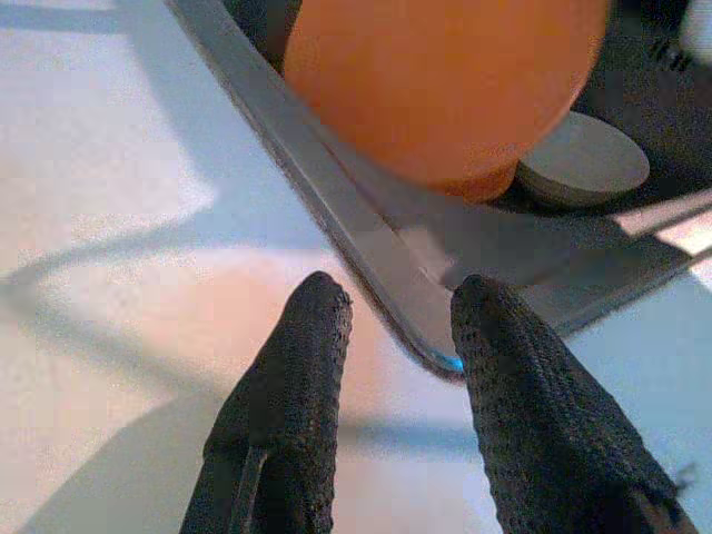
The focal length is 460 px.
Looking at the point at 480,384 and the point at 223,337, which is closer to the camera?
the point at 480,384

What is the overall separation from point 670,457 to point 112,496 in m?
0.150

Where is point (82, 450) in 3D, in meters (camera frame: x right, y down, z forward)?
(-0.067, 0.044, 0.110)

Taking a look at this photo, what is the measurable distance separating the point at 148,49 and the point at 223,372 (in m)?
0.204

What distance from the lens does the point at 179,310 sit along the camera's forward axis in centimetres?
13.8

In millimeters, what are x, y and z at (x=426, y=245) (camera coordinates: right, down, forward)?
(26, -9, 171)

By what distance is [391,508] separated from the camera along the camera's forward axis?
10.9 cm

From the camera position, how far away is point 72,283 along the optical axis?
0.139 meters

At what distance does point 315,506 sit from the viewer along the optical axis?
63 mm

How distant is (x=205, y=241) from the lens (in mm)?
158

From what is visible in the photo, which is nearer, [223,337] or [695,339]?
[223,337]

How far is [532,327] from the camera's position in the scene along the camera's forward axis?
78mm

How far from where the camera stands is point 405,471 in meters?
0.115

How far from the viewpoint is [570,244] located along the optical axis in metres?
0.185

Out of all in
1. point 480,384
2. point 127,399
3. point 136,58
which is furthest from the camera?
point 136,58

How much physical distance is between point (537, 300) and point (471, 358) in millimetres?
81

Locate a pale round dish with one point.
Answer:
(584, 161)

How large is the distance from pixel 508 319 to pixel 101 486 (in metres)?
0.100
